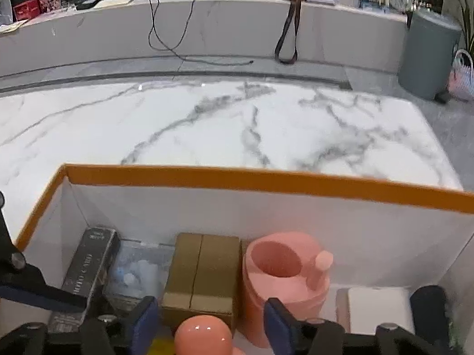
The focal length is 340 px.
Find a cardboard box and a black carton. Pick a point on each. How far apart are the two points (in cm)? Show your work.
Cardboard box: pixel (201, 273), depth ≈ 21.1 cm
Black carton: pixel (88, 270), depth ≈ 21.4 cm
Offset in the image plane ≈ 7.6 cm
Depth offset = 21.4 - 21.1 = 0.3 cm
Total distance = √(offset in the image plane² + depth offset²) = √(7.6² + 0.3²) = 7.6 cm
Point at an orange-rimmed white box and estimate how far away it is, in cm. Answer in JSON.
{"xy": [262, 183], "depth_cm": 19.4}
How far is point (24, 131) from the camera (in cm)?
45.5
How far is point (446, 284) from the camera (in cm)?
22.8
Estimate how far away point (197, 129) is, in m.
0.42
